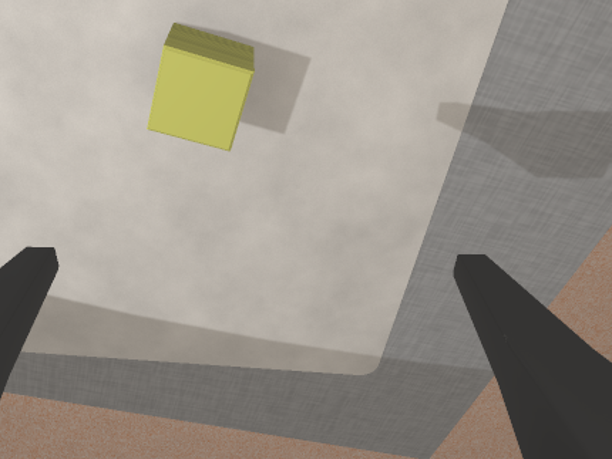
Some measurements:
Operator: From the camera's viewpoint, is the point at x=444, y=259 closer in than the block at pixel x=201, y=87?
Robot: No
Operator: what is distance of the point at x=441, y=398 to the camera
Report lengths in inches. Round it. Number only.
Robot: 19
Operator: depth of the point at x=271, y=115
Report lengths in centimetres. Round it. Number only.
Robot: 33
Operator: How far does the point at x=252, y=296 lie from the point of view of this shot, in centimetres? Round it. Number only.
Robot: 41
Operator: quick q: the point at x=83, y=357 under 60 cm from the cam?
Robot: Yes
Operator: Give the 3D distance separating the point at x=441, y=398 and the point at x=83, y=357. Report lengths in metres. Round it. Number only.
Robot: 0.31
